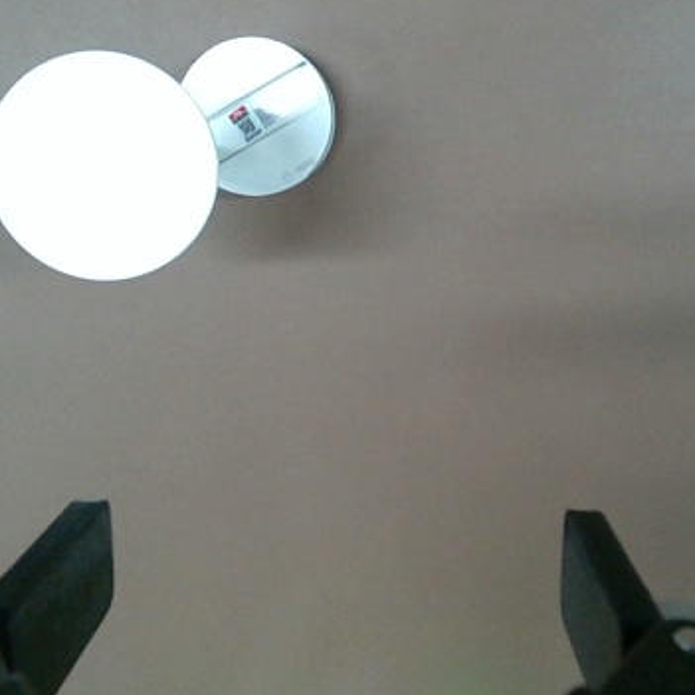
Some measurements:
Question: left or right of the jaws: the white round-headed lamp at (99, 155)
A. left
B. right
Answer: A.

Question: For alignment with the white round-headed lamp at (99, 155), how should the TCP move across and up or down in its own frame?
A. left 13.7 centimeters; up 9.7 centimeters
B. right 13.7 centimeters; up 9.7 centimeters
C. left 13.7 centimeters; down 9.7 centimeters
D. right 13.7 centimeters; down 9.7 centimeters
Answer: A.

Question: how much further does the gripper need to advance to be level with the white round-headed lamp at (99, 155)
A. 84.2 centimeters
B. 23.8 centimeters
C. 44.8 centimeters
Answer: B.

